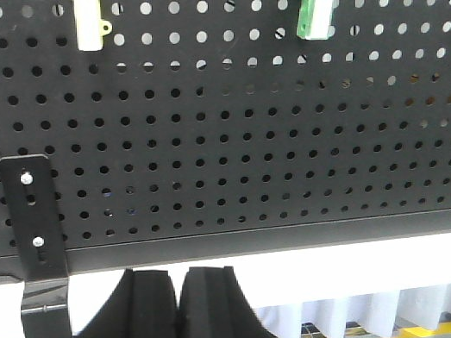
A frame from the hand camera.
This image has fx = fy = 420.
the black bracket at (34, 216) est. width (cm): 3.1
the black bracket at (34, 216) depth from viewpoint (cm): 28.0
